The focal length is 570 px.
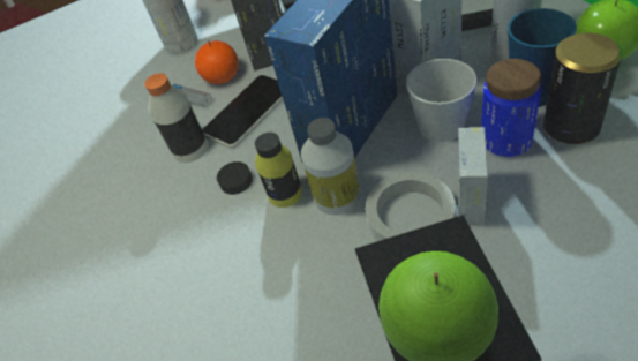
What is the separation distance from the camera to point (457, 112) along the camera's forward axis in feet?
2.26

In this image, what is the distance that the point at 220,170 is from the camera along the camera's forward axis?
2.475 ft

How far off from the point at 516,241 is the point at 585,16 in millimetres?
334

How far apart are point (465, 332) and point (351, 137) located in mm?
415

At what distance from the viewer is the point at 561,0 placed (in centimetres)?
88.0

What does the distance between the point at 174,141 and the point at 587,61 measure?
51.2 centimetres

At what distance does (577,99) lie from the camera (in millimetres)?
641

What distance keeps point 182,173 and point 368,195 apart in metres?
0.27

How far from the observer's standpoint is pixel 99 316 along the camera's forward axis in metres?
0.66

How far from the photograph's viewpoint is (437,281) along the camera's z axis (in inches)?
13.24

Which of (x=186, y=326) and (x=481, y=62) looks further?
(x=481, y=62)

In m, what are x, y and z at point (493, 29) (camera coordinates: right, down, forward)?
(0.238, -0.207, 0.779)

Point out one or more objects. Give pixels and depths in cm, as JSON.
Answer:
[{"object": "jar", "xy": [510, 106], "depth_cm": 63.4}, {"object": "bottle", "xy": [330, 168], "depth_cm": 62.8}]

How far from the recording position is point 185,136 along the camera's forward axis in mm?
760

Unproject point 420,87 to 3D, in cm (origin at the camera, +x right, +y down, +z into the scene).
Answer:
(13.2, -12.2, 73.8)

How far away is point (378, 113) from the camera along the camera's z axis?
77.0 cm
